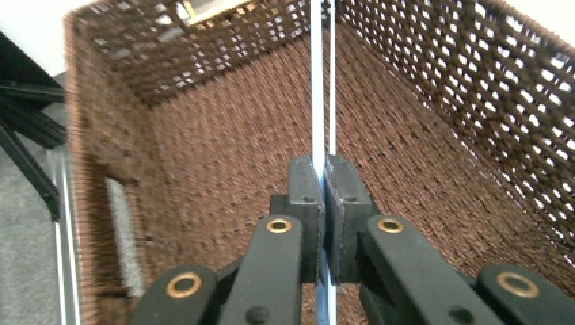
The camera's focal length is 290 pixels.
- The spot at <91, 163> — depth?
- 0.179 meters
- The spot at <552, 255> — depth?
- 0.205 meters
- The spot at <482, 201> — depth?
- 0.229 meters
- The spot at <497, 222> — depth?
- 0.220 meters
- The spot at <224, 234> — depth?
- 0.250 meters
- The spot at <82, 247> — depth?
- 0.143 meters
